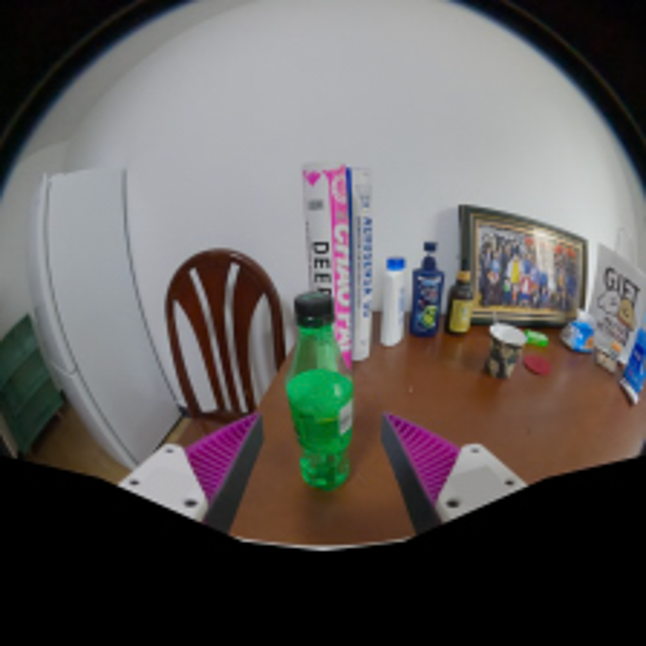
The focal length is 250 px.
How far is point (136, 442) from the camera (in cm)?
93.2
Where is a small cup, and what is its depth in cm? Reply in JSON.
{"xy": [497, 361], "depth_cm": 43.0}
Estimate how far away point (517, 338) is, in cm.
42.7
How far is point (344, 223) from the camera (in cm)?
36.7
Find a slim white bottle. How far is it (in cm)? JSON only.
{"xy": [393, 278], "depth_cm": 53.3}
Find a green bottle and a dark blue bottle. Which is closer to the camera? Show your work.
Green bottle: at (318, 385), depth ≈ 20.5 cm
Dark blue bottle: at (428, 281), depth ≈ 56.2 cm
Comparison: 20.5 < 56.2
Answer: green bottle
